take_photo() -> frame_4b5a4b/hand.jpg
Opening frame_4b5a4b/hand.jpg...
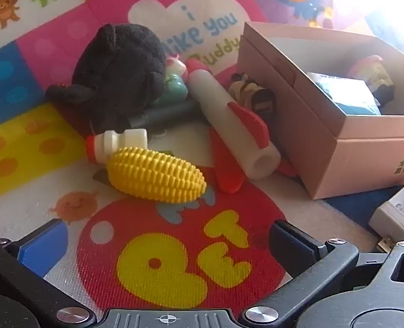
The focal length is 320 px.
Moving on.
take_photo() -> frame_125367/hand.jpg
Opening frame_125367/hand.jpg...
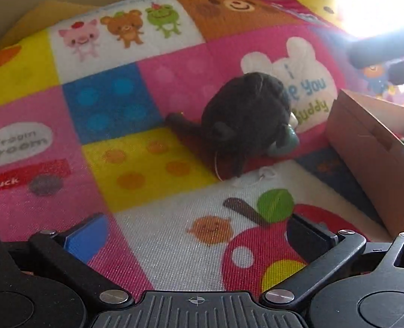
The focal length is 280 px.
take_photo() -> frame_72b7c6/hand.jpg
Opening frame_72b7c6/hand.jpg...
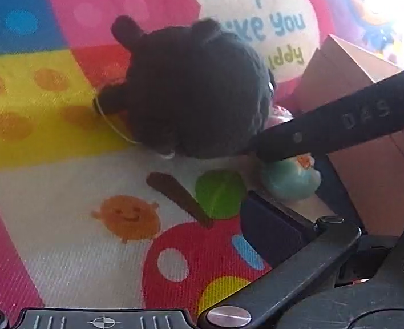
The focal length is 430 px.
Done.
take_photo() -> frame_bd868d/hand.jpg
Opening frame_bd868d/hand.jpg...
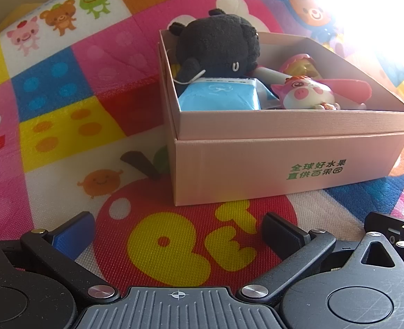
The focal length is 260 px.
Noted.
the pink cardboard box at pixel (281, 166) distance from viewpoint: 15.9 cm
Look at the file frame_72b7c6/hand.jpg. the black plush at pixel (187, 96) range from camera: 21.9 cm
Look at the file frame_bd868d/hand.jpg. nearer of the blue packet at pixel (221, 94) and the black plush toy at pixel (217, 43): The blue packet
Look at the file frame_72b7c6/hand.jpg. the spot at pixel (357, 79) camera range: 30.8 cm
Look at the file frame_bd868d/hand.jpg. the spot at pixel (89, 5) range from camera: 30.5 cm
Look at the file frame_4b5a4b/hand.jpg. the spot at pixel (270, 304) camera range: 7.0 cm
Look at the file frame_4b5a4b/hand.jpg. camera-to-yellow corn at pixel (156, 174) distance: 19.6 cm
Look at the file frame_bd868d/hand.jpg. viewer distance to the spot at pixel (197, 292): 6.5 cm
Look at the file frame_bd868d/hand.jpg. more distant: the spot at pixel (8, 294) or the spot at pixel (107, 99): The spot at pixel (107, 99)
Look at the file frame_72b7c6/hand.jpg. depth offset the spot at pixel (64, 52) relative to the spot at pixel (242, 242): 5.8 cm
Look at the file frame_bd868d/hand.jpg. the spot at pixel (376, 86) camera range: 19.9 cm
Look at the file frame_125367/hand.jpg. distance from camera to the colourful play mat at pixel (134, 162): 24.5 cm
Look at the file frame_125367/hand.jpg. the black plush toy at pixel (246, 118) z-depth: 23.0 cm
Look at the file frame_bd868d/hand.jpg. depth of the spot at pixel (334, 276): 6.6 cm
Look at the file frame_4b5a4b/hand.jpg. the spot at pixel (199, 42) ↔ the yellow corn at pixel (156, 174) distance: 22.5 cm
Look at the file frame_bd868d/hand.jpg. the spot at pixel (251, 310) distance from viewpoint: 5.8 cm
